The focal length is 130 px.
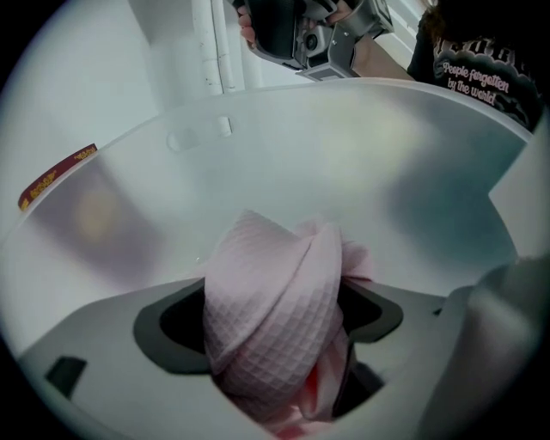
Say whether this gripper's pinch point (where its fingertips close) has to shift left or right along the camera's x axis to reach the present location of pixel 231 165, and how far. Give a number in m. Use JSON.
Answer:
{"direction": "left", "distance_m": 0.066}

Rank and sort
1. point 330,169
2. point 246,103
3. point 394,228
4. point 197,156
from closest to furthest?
point 246,103 < point 197,156 < point 330,169 < point 394,228

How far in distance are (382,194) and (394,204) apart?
2.38 inches

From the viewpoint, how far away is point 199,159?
146mm

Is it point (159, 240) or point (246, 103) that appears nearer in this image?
point (246, 103)

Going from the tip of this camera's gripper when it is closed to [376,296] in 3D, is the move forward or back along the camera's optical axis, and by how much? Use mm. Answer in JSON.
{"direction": "back", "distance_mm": 67}

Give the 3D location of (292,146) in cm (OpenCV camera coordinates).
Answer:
(2.2, -9.4, 15.7)

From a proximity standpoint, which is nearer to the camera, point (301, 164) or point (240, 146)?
point (240, 146)

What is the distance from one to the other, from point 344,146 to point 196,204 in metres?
0.235

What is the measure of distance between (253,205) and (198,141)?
115 mm

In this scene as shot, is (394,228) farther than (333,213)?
Yes

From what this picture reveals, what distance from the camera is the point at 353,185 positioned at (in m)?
0.198

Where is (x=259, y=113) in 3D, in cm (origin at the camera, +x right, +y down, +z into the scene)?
(-2.0, -12.5, 13.1)

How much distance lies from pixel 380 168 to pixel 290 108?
185 millimetres

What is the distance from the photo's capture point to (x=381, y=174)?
194 millimetres

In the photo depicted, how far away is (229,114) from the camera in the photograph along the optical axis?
124 millimetres

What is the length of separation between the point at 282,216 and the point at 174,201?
6.67 inches

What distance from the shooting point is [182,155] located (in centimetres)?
13.8

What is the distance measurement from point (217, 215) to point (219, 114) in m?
0.138

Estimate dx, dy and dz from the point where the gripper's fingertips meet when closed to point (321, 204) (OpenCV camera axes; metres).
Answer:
(0.069, -0.074, 0.099)

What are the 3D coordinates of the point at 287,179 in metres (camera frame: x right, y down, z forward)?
(0.016, -0.055, 0.180)

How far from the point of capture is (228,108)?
119 millimetres

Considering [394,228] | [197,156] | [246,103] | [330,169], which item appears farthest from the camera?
[394,228]

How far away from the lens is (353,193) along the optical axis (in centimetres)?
20.6

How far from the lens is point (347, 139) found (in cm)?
15.9

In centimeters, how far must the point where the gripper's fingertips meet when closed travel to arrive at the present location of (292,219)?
11.7

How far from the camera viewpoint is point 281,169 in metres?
0.172
